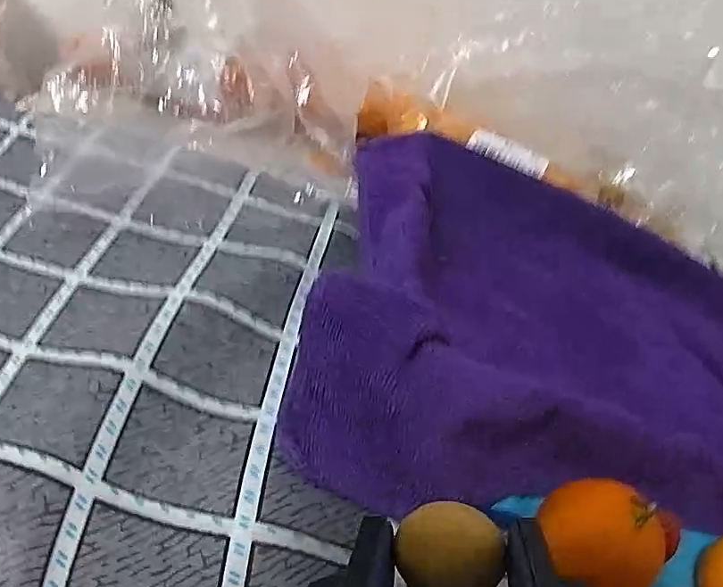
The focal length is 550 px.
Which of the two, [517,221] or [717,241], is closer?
[517,221]

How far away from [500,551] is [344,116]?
257 millimetres

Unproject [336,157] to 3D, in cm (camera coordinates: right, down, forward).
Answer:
(-1.5, -7.1, 28.2)

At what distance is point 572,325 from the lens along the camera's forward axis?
0.856 ft

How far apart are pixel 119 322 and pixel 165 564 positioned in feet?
0.277

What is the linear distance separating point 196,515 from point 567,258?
265 mm

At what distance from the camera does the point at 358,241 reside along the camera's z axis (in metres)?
0.247

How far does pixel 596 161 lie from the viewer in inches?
16.19

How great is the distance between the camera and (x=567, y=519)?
0.131 m

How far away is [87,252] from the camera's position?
195mm

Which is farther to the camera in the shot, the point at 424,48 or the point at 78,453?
the point at 424,48

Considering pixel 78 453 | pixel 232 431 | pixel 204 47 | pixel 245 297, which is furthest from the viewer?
pixel 204 47

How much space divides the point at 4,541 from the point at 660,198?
46.1 centimetres

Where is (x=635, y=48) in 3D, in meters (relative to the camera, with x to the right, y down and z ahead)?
(0.218, -0.220, 0.395)

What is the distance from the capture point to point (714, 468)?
0.158 m

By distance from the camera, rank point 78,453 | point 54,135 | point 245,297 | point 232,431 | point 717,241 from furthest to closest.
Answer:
1. point 717,241
2. point 54,135
3. point 245,297
4. point 232,431
5. point 78,453

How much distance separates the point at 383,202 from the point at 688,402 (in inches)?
7.19

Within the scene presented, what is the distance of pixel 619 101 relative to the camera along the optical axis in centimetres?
40.3

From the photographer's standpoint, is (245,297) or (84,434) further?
(245,297)

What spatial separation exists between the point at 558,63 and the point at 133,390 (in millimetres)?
387

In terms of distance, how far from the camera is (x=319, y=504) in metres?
0.140

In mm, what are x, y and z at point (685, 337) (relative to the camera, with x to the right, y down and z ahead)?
(200, 21, 299)

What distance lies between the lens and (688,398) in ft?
0.806
